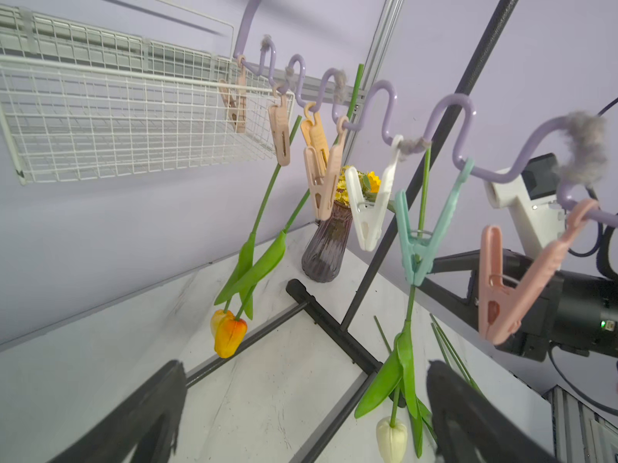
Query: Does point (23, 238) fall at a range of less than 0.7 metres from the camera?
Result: yes
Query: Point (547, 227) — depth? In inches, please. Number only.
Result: 8
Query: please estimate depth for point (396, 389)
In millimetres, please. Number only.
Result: 291
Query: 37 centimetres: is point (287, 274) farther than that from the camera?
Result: yes
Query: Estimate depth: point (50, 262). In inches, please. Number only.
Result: 15
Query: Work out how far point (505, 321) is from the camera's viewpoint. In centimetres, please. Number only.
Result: 15
